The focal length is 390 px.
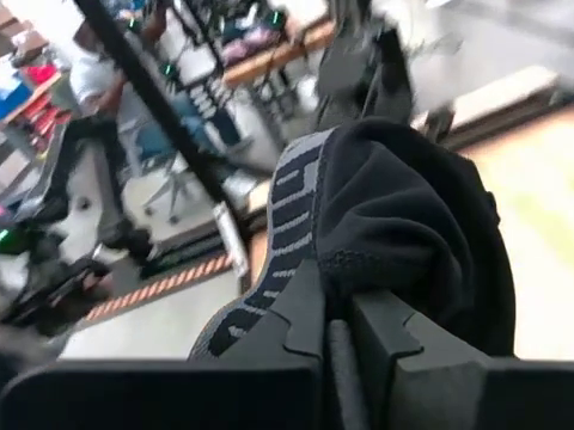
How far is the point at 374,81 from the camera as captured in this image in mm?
507

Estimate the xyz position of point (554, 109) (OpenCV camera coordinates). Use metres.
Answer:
(0.547, -0.217, 0.780)

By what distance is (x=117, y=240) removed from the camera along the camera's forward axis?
0.864 m

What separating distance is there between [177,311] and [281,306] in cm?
78.5

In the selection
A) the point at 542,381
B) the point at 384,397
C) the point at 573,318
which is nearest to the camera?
the point at 542,381

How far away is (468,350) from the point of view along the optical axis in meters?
0.060

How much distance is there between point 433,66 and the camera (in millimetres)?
3127

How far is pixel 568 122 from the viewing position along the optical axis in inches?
29.32

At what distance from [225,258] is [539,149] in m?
0.668

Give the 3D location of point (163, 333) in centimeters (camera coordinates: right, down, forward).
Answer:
(-24.3, 23.4, 77.0)

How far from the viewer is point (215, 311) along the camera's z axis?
2.483 ft

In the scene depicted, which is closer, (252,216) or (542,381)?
(542,381)

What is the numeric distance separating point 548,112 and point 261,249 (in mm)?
660

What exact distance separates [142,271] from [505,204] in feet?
2.592

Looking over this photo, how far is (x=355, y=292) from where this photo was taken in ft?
0.278

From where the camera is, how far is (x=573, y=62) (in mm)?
2382

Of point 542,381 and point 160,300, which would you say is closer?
point 542,381
